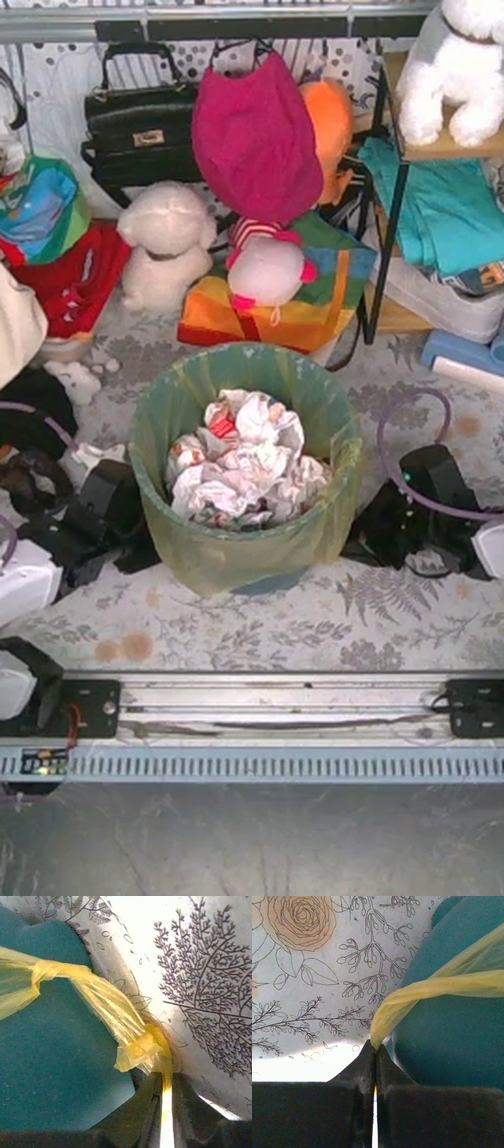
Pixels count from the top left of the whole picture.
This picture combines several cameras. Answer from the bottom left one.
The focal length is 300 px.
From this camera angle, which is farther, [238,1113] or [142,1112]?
[238,1113]

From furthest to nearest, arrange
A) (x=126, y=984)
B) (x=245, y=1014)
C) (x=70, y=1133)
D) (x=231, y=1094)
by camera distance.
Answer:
(x=126, y=984) > (x=231, y=1094) > (x=245, y=1014) > (x=70, y=1133)

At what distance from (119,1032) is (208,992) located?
5.2 cm

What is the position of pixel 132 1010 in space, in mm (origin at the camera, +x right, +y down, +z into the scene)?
(3, -5, 132)

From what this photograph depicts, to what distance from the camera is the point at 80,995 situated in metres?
0.136

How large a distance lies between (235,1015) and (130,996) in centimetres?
6.0

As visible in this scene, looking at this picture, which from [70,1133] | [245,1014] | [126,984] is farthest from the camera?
[126,984]

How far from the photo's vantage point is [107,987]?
12.9cm

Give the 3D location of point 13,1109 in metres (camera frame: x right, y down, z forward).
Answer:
(-0.040, 0.031, 0.109)

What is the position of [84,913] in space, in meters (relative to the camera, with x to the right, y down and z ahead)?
(-0.018, -0.047, 0.136)

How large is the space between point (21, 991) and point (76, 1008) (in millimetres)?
23

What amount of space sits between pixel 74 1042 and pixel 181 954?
59 mm

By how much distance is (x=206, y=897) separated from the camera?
3.08 inches

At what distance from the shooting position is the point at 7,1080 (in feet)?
0.362

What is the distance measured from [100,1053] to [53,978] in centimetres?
3.8

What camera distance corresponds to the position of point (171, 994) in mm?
114

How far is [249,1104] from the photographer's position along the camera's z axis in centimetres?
11.1

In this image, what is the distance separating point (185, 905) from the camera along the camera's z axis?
0.281 ft

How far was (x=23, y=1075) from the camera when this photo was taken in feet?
0.373

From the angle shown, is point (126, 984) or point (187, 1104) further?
point (126, 984)

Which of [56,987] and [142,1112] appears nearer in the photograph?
[142,1112]

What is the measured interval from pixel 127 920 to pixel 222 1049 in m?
0.059

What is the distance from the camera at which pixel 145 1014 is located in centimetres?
13.9
